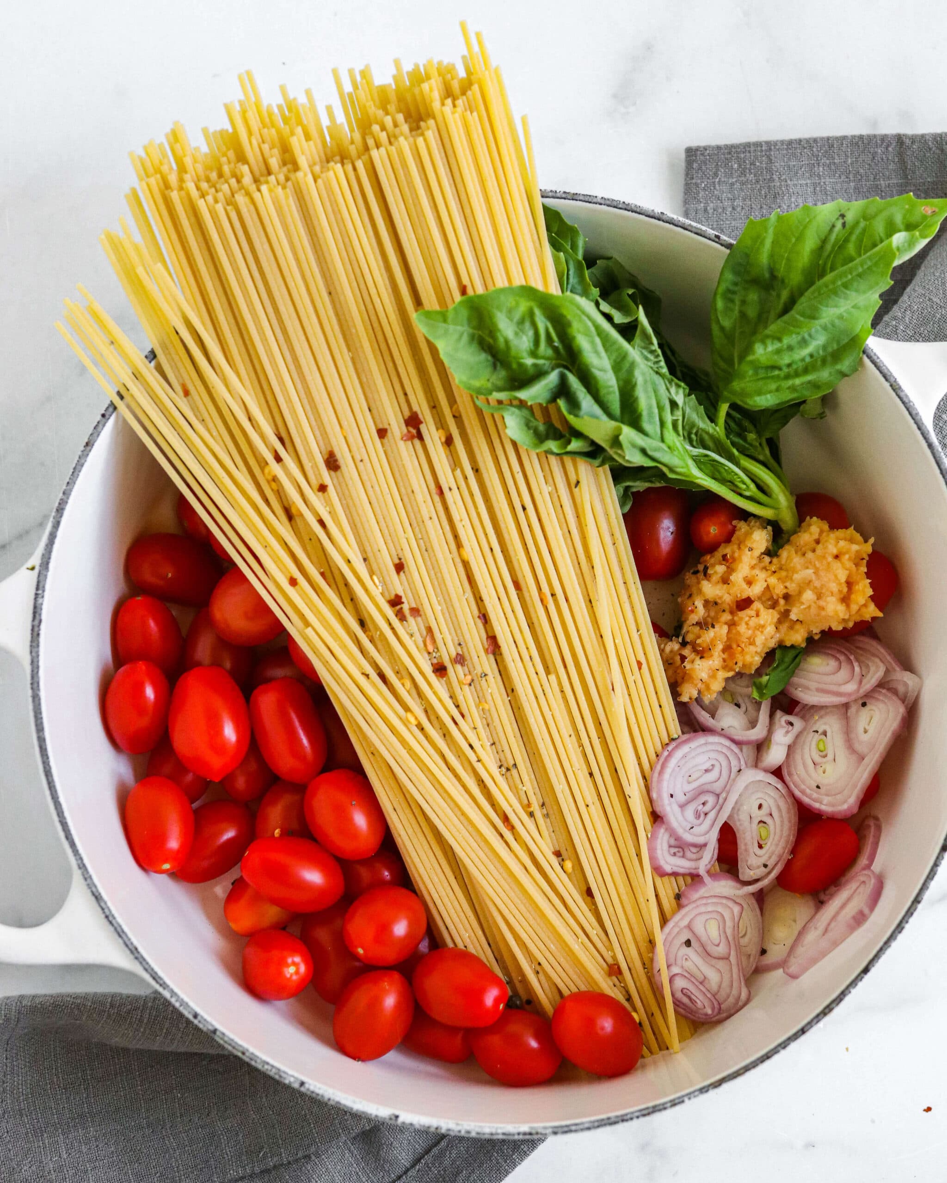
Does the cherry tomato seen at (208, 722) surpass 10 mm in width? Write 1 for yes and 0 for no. 1
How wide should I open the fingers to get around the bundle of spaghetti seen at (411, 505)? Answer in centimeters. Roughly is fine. 9 cm.
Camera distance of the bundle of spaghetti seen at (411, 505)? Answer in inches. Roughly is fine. 14 in.
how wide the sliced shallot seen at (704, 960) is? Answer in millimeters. 22 mm.
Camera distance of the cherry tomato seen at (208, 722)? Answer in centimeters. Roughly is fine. 36 cm.
